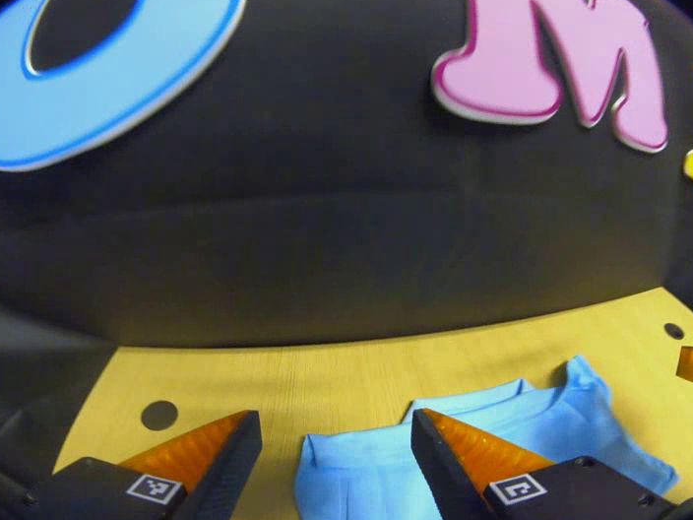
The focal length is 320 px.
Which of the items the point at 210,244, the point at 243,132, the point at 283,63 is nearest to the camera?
the point at 283,63

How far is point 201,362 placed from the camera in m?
0.376

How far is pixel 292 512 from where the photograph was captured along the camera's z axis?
19.4 cm

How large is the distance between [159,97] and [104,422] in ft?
1.365

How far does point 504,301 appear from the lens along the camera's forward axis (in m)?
0.367

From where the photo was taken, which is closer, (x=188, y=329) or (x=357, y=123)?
(x=357, y=123)

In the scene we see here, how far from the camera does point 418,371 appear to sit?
361 mm

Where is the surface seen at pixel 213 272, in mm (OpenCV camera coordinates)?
(-119, 11, 264)

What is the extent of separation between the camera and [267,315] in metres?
0.327

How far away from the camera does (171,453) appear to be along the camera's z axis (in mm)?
82

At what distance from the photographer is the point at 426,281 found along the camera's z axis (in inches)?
12.31

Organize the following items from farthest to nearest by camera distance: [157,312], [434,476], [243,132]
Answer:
[157,312], [243,132], [434,476]

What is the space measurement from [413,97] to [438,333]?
1.156 feet

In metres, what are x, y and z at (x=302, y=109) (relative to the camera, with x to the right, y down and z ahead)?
(-0.026, -0.107, 0.175)

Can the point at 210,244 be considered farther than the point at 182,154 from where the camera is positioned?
Yes

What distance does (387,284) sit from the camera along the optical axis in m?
0.307

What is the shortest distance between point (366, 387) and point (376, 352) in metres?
0.064

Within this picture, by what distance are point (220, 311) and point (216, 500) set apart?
26.3cm

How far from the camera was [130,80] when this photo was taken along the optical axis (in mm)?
130

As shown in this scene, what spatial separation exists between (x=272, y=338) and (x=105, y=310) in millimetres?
211

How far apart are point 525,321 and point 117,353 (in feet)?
2.107

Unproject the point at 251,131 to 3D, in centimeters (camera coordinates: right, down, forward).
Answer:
(-6.0, -9.4, 18.0)

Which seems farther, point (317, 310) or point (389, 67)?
point (317, 310)
